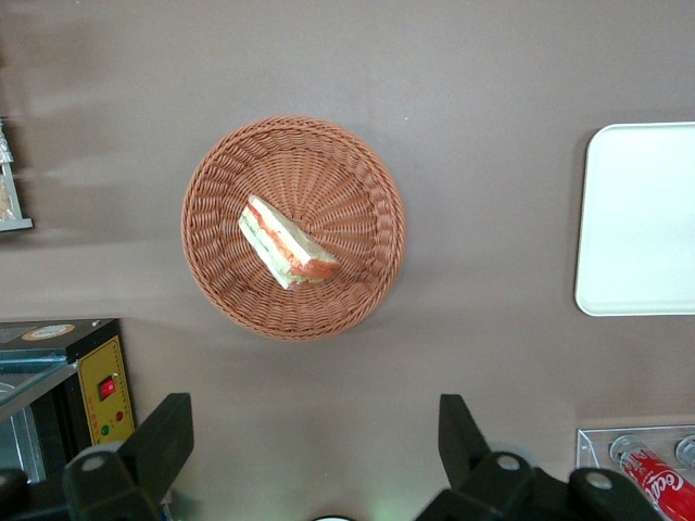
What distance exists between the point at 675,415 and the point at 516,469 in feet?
2.399

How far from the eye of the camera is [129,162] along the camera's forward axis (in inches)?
23.13

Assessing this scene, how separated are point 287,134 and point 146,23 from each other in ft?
0.794

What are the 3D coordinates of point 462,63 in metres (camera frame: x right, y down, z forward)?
(0.147, -0.267, 0.551)

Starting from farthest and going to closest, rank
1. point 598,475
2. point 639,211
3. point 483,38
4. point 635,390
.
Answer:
point 635,390 → point 639,211 → point 483,38 → point 598,475

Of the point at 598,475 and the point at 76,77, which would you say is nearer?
the point at 598,475

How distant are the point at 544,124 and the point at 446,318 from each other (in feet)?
0.982

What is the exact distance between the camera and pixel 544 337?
2.045 feet

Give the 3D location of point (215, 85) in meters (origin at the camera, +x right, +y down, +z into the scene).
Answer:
(-0.182, -0.244, 0.564)

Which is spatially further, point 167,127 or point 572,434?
point 572,434

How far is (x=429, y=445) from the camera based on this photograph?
26.12 inches

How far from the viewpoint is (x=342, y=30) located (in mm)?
547

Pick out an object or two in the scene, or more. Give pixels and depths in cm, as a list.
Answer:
- tray (641,217): 58.1 cm

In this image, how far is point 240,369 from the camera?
0.646 meters

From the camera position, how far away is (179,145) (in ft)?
1.907

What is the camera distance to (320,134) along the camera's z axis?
52.4 centimetres

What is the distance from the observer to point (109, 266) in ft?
2.031

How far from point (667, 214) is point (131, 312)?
2.570 feet
